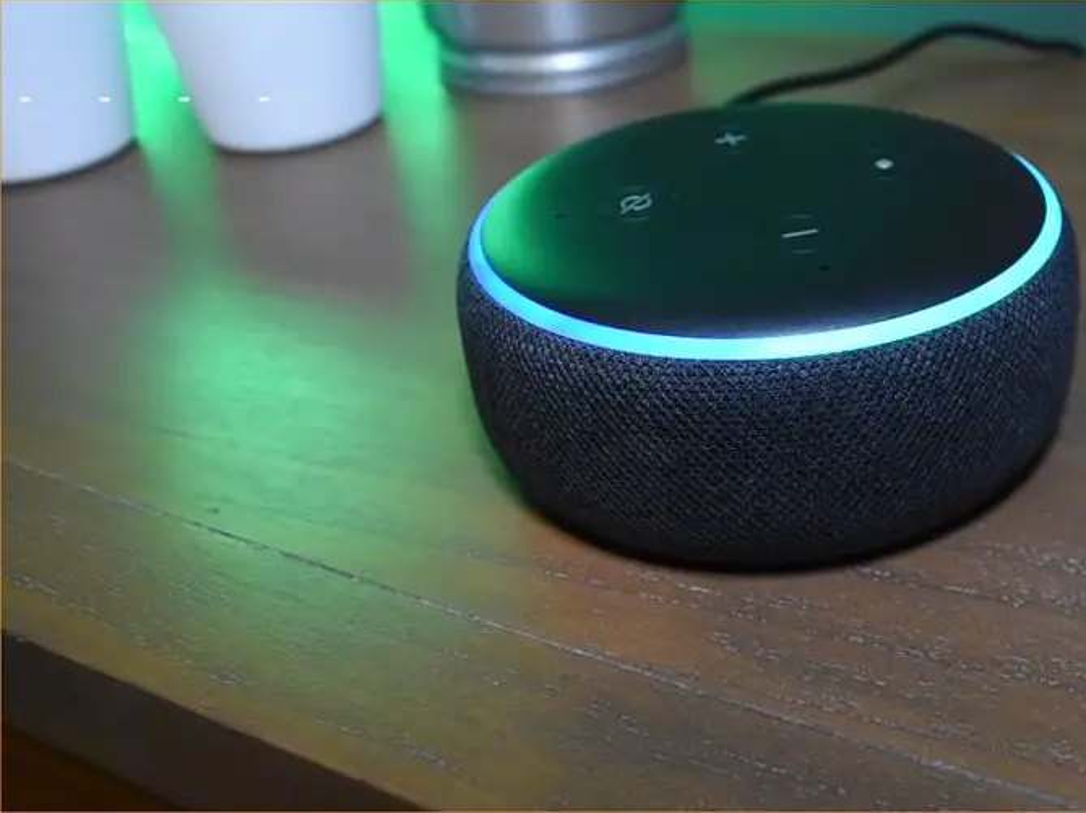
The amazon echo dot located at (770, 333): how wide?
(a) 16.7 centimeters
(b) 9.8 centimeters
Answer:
(b) 9.8 centimeters
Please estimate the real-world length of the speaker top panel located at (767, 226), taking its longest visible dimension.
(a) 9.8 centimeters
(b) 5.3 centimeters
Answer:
(a) 9.8 centimeters
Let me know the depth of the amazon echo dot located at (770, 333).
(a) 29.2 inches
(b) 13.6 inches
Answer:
(b) 13.6 inches
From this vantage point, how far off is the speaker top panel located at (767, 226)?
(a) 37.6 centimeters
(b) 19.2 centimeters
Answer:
(a) 37.6 centimeters
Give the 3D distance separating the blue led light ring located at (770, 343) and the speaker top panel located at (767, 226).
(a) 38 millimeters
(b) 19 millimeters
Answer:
(a) 38 millimeters
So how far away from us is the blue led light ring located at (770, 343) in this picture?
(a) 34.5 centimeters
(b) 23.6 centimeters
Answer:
(a) 34.5 centimeters
